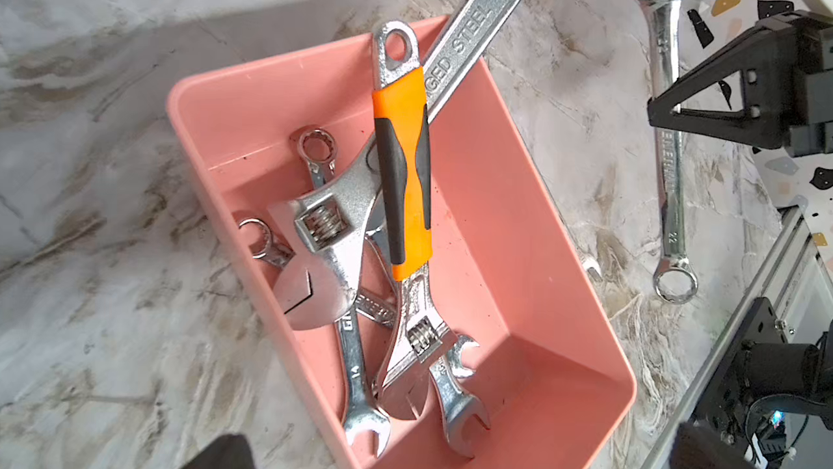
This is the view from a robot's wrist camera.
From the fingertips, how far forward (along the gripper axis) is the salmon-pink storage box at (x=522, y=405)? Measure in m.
0.140 m or so.

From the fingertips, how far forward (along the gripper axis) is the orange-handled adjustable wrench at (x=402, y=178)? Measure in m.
0.135 m or so.

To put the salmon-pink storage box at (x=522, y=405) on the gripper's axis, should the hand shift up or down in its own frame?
Move the gripper down.

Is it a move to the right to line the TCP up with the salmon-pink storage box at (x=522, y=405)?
Yep.

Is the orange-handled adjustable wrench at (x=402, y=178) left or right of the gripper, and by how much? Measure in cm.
About 3.1 cm to the left.

